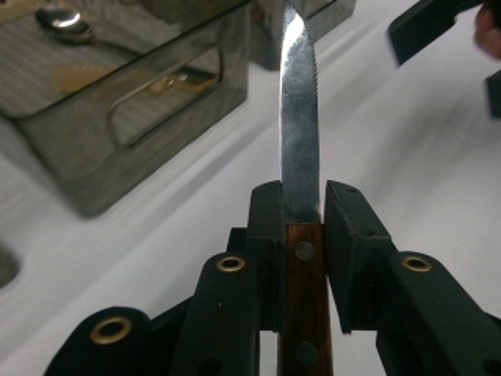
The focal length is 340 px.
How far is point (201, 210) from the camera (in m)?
0.204
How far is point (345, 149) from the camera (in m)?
0.242
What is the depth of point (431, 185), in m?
0.227
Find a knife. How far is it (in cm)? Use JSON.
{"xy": [306, 348], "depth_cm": 7.8}
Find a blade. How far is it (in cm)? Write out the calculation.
Position in the image: (298, 102)
Edges: (281, 112), (317, 112)
Apparent span = 317 - 281 = 36 px
True span: about 1.1 cm
Depth = focal length * true span / apparent span = 340 * 1.1 / 36 = 10.4 cm
